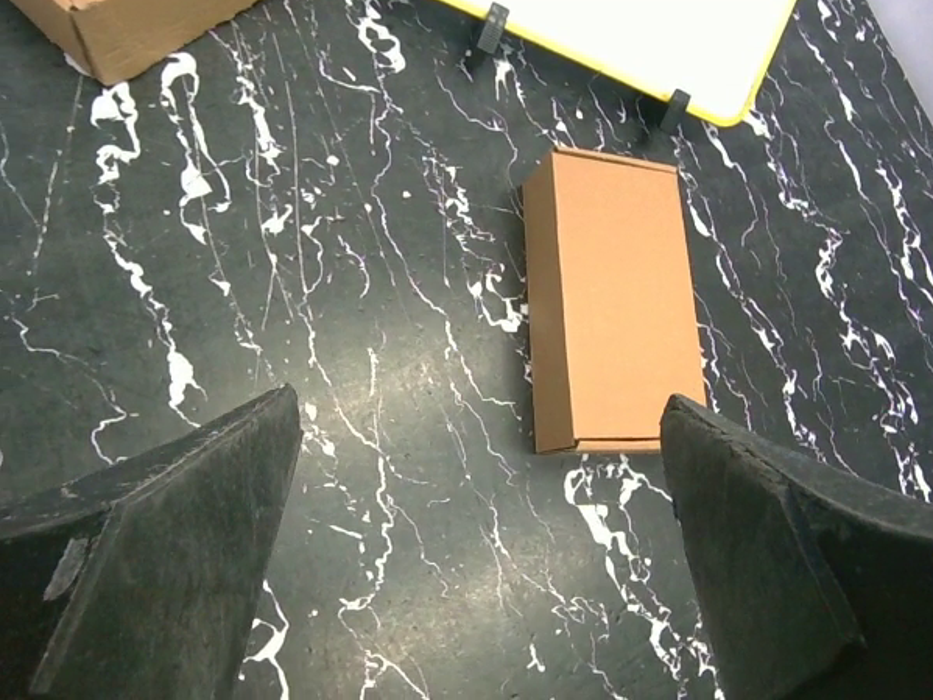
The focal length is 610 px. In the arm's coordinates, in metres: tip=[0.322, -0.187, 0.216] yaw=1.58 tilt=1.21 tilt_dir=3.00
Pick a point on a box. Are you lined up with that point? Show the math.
Box: at (614, 337)
Spot straight below the gripper: (343, 471)
Error right in the image ~ 0.138 m
Error up in the image ~ 0.075 m
Image right, in the arm's axes = (cos(yaw), sin(yaw)) = (cos(1.58), sin(1.58)) = (-0.009, 1.000)
Image up, in the arm's axes = (-sin(yaw), cos(yaw)) = (-1.000, -0.009)
Move = error right * image right + error up * image up = 0.138 * (-0.009, 1.000) + 0.075 * (-1.000, -0.009) = (-0.076, 0.137) m
Target = tip + move = (0.322, -0.187) + (-0.076, 0.137) = (0.246, -0.050) m
Distance to move = sqrt((-0.076)**2 + 0.137**2) = 0.157 m
Lined up (within 0.02 m)? 0.157 >= 0.02, so no
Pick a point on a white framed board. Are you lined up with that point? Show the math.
White framed board: at (690, 22)
Spot straight below the gripper: (343, 471)
Error right in the image ~ 0.214 m
Error up in the image ~ 0.317 m
Image right, in the arm's axes = (cos(yaw), sin(yaw)) = (cos(1.58), sin(1.58)) = (-0.009, 1.000)
Image up, in the arm's axes = (-sin(yaw), cos(yaw)) = (-1.000, -0.009)
Move = error right * image right + error up * image up = 0.214 * (-0.009, 1.000) + 0.317 * (-1.000, -0.009) = (-0.319, 0.211) m
Target = tip + move = (0.322, -0.187) + (-0.319, 0.211) = (0.003, 0.024) m
Distance to move = sqrt((-0.319)**2 + 0.211**2) = 0.382 m
Lined up (within 0.02 m)? 0.382 >= 0.02, so no
